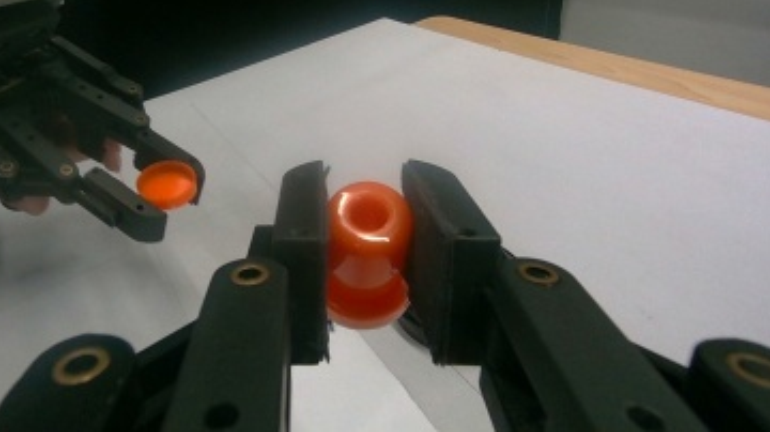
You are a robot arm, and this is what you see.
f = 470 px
Need the farther of the orange bottle at (371, 219) and the orange cap at (165, 180) from the camera. Answer: The orange cap.
How wide do my fingers need to spread to hold the orange cap at (165, 180)? Answer: Around 2.6 centimeters.
